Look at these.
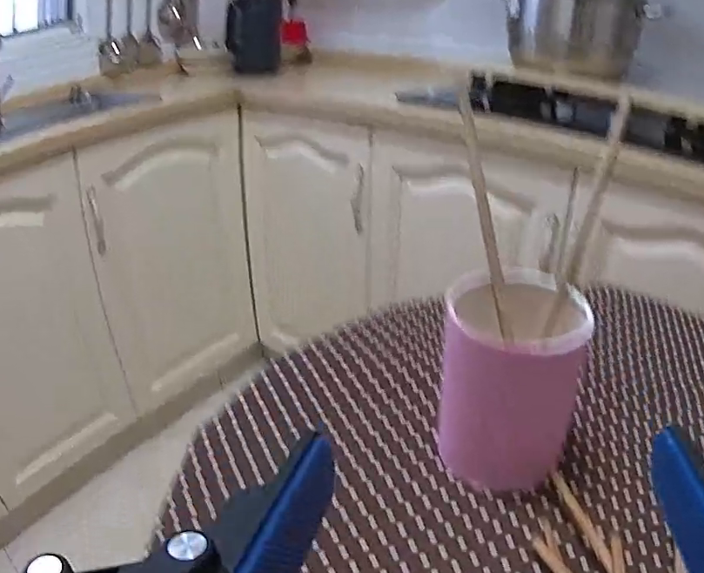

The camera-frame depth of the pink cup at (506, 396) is 0.265 m.
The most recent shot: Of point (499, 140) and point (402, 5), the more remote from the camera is point (402, 5).
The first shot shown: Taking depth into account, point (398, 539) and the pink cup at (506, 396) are 0.102 m apart.
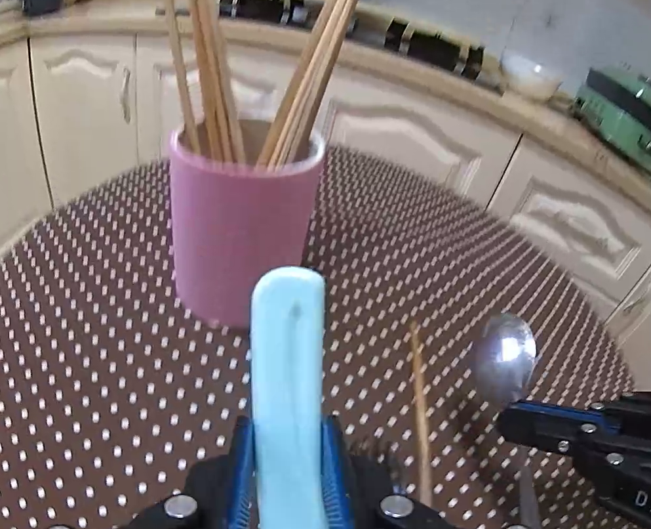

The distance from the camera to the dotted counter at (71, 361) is 0.198 m.
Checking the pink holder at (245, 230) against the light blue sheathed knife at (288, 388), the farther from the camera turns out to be the pink holder.
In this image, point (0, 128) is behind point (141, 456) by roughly 0.630 m.
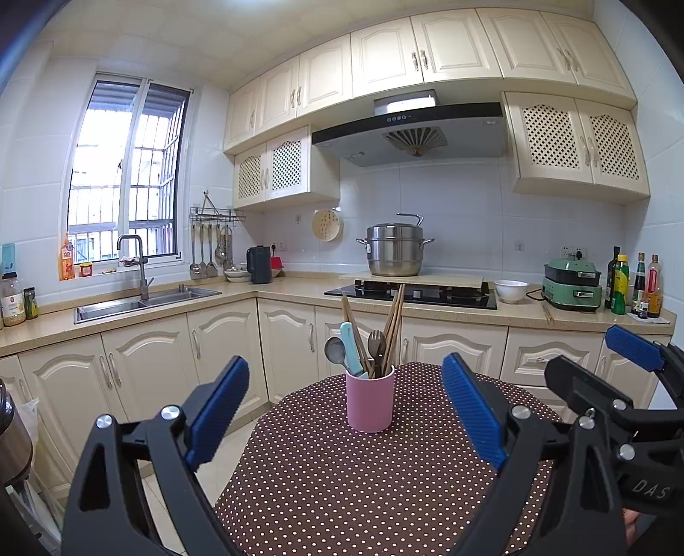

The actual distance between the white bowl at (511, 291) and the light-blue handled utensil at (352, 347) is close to 0.808 m.
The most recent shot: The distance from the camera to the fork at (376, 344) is 0.461 m.
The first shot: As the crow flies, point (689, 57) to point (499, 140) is 0.656 m.
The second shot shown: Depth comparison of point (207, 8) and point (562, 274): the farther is point (562, 274).
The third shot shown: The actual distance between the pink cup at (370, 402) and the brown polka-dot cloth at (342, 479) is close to 0.136 m.
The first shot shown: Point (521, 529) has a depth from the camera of 0.274 m.
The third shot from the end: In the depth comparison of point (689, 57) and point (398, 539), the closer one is point (398, 539).
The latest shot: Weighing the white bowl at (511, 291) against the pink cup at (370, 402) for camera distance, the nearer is the pink cup.
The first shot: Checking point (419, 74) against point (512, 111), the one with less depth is point (512, 111).
